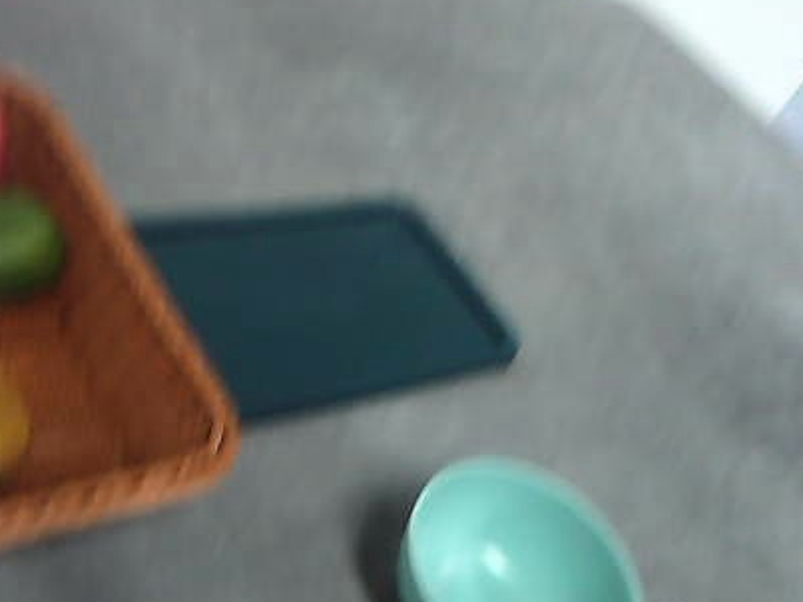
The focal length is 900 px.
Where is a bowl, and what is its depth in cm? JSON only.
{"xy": [519, 591], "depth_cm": 47.3}
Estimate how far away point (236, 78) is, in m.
0.704
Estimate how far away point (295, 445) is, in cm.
49.5
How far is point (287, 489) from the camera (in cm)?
47.5
